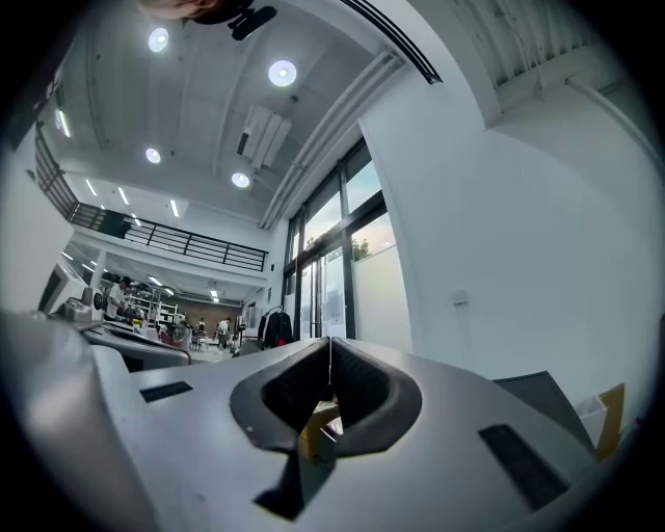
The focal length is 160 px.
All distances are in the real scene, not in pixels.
The distance of pixel 276,267 from pixel 403,177 is about 13.3 ft.
Comparing pixel 403,177 and pixel 334,281, the smaller distance from the camera belongs to pixel 403,177.
The distance from the camera to pixel 270,272 is 15.0 ft.
Between pixel 449,303 and pixel 300,241, the lens is nearest to pixel 449,303.
The camera's distance to pixel 276,267 comes out to 14.8 ft.
